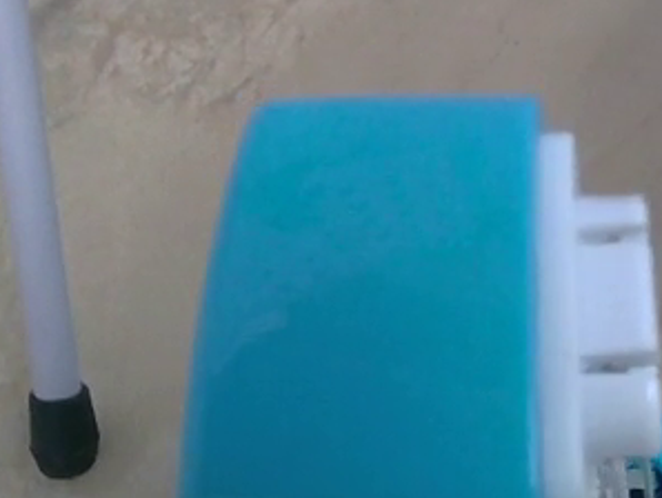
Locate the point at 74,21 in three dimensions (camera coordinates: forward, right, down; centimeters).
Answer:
(38.1, -10.6, -9.5)

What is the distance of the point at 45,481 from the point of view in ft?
0.901

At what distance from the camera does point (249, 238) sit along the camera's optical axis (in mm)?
70

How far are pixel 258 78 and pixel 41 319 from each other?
5.41 inches

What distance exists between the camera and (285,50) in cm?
35.1

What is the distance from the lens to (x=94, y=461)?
10.81 inches

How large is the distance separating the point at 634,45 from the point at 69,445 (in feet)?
0.788

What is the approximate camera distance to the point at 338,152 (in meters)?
0.073

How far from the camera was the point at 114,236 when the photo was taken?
318 mm

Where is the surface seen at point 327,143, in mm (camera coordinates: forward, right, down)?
(73, 0, -9)

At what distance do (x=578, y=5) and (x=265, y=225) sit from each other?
0.299 metres

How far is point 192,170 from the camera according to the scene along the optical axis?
1.074ft

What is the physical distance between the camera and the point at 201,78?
0.350 metres

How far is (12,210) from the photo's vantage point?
24.2 cm

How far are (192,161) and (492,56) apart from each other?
0.391 ft

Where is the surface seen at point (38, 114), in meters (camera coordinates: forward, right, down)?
(0.239, -0.076, -0.035)
